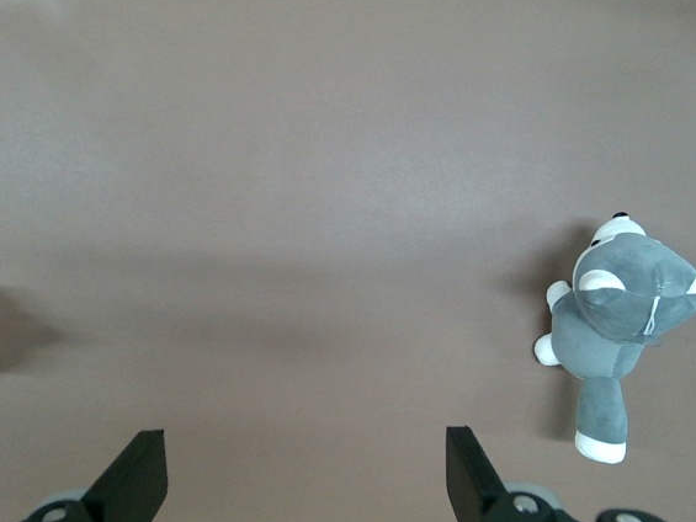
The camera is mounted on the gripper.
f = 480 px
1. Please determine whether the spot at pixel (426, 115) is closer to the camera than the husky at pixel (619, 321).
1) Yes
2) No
2
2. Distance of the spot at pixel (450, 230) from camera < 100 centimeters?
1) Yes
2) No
1
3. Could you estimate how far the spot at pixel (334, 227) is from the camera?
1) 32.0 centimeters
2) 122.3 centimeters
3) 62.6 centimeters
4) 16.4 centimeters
3
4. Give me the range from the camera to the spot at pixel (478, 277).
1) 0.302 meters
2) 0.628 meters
2
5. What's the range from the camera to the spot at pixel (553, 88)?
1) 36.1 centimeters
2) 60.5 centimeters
2
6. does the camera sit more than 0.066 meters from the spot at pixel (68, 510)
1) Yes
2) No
1
